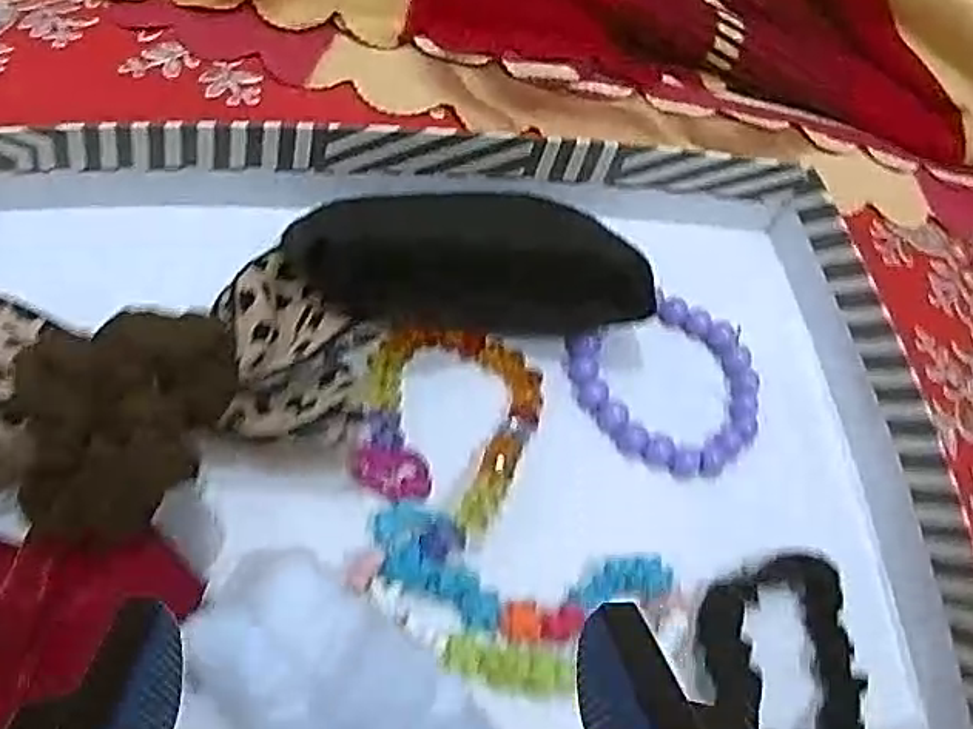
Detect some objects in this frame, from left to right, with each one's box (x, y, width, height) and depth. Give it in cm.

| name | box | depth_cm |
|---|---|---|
| brown scrunchie | [6, 310, 231, 233] | 21.6 |
| black hair clip | [279, 193, 378, 141] | 26.8 |
| colorful beaded bracelet | [350, 328, 193, 210] | 26.4 |
| colorful beaded bracelet | [353, 555, 336, 143] | 23.9 |
| colorful beaded bracelet | [369, 501, 308, 194] | 24.1 |
| purple beaded bracelet | [566, 296, 194, 183] | 28.6 |

